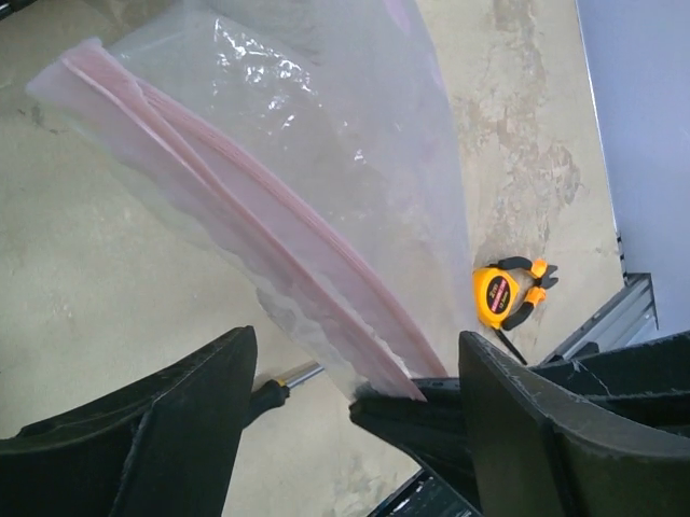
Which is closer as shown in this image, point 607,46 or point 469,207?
point 469,207

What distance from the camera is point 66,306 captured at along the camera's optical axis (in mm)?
283

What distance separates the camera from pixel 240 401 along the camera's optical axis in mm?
131

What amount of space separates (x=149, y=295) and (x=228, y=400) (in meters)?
0.21

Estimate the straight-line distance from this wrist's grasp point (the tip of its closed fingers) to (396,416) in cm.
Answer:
3.1

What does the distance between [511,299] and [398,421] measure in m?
0.37

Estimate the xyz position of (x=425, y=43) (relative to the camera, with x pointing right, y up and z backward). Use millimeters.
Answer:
(77, 206, -440)

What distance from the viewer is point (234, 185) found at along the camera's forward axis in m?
0.12

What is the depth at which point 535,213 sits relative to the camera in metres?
0.54

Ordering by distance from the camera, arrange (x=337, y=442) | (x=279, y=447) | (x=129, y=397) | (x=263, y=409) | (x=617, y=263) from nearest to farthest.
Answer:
(x=129, y=397), (x=263, y=409), (x=279, y=447), (x=337, y=442), (x=617, y=263)

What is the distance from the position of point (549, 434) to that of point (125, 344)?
11.28 inches

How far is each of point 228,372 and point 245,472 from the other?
0.26 meters

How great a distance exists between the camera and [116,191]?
0.30 m

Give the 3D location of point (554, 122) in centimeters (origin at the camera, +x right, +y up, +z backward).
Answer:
(26.4, 17.1, -56.5)

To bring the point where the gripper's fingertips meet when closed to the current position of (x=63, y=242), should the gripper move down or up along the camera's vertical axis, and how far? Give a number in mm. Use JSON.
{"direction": "up", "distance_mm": 34}

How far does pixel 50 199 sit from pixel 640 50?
0.71m

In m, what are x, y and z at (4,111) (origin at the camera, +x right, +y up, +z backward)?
(-0.185, 0.080, -0.266)

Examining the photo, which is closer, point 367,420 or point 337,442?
point 367,420

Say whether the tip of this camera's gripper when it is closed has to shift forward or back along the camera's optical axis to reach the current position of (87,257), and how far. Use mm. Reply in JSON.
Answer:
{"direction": "forward", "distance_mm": 140}

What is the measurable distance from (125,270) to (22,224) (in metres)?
0.06

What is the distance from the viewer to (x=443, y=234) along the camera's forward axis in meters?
0.45

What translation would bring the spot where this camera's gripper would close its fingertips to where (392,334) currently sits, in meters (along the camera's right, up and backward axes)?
(0.012, 0.000, -0.004)

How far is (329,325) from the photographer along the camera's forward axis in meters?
0.14

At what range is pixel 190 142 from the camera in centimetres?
11.5

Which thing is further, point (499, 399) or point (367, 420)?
point (367, 420)

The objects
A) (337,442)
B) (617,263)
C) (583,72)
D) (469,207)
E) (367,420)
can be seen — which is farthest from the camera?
(617,263)

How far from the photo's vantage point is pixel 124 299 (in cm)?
30.0
